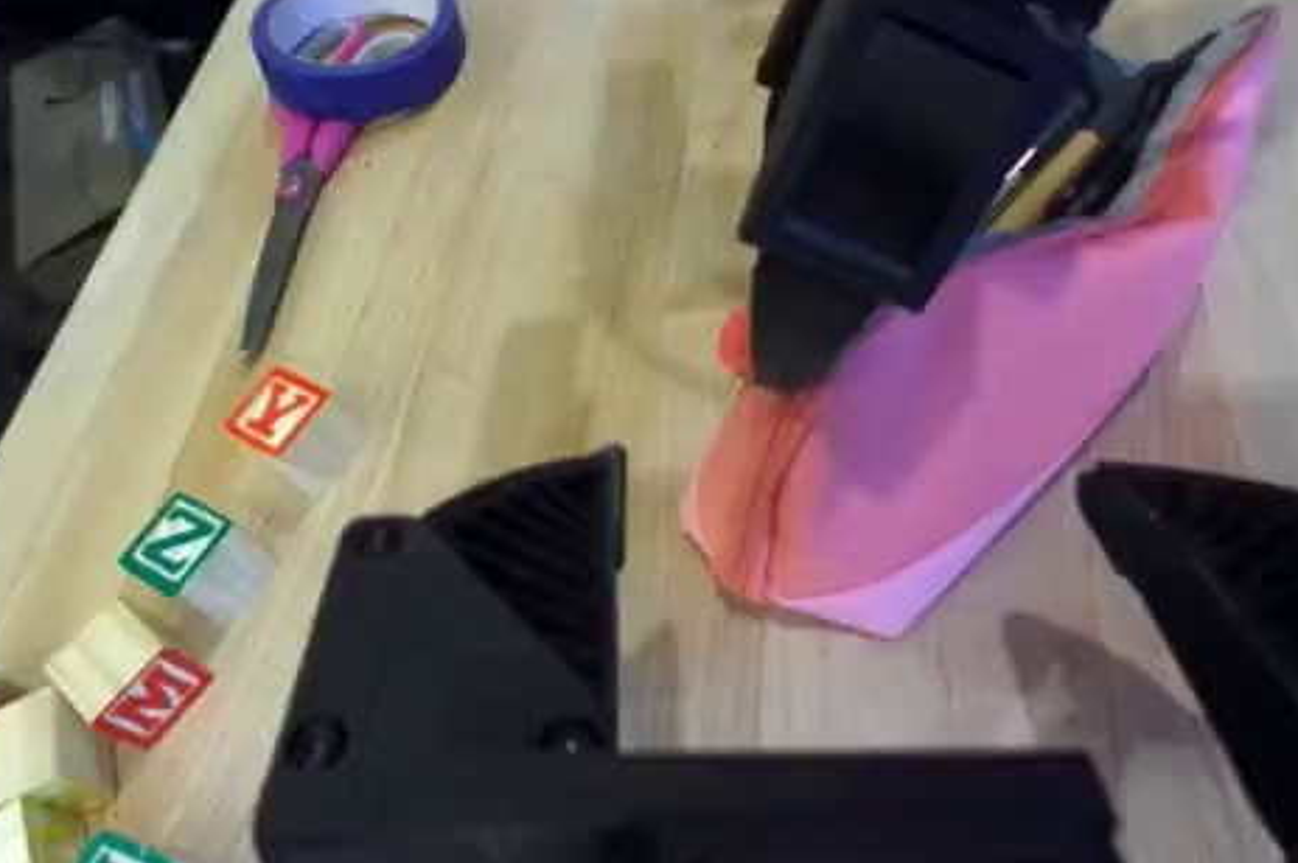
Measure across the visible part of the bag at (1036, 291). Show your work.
Physical span ≈ 20.7 cm
Endpoints: (740, 595), (1271, 52)
Span in pixels = √((1271 − 740)² + (595 − 52)²) = 759 px
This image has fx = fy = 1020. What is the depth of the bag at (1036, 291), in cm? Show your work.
Distance = focal length × physical span ÷ span in pixels = 1020 × 20.7 ÷ 759 = 27.8 cm
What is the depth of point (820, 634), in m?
0.302
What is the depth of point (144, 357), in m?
0.428
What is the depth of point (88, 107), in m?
1.957
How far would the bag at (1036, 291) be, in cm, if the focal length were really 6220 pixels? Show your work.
Distance = focal length × physical span ÷ span in pixels = 6220 × 20.7 ÷ 759 = 169.6 cm
